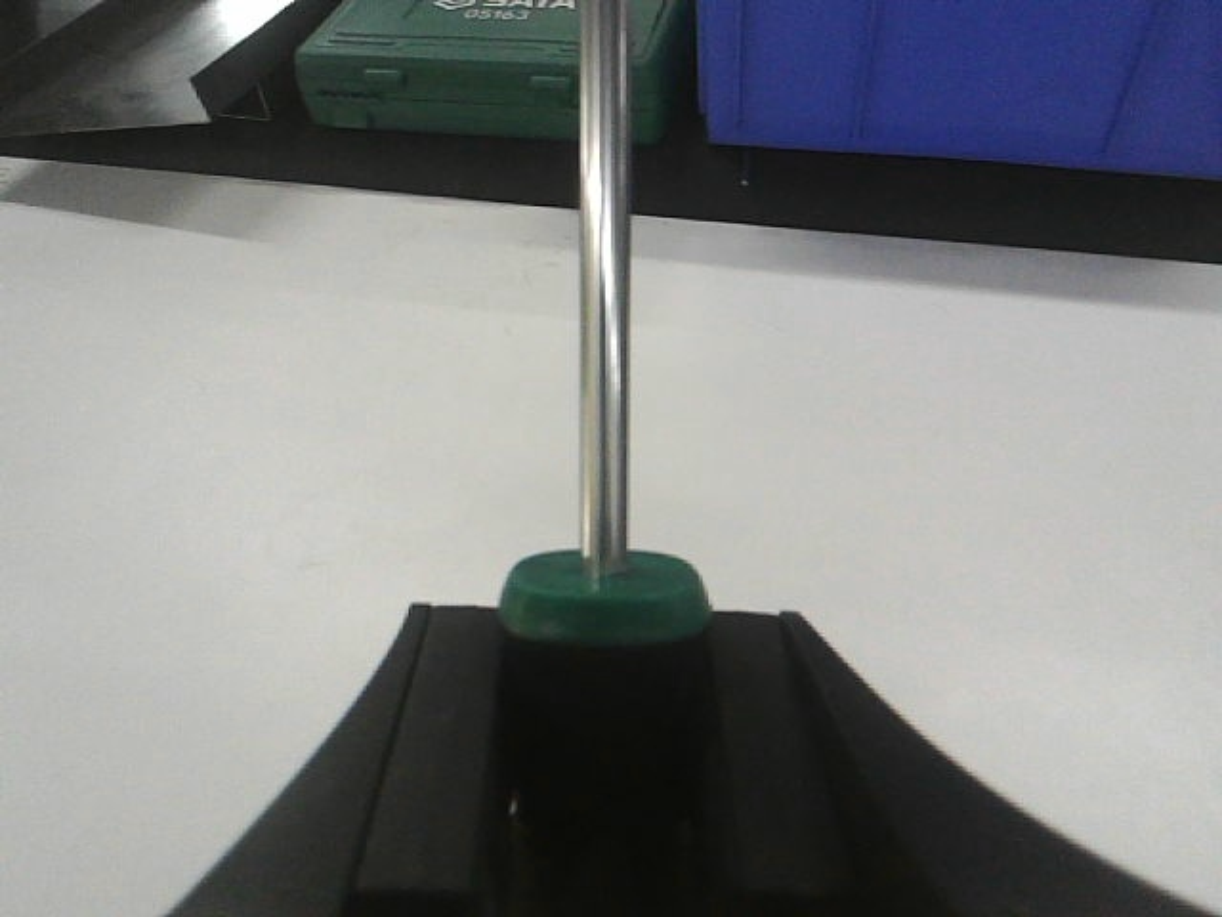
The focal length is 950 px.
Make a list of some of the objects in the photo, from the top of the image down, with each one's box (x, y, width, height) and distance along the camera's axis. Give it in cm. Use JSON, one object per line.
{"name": "blue plastic bin", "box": [699, 0, 523, 178], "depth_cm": 69.8}
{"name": "green plastic tool case", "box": [296, 0, 397, 143], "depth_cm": 82.3}

